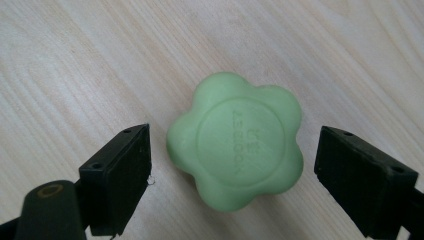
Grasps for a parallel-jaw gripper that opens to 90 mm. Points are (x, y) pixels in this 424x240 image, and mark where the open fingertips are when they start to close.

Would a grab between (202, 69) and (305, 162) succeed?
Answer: Yes

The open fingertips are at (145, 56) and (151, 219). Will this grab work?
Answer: No

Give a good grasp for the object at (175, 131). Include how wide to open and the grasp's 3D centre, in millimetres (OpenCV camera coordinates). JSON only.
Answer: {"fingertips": [[186, 203], [274, 68]], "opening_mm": 89, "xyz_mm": [11, 9, 120]}

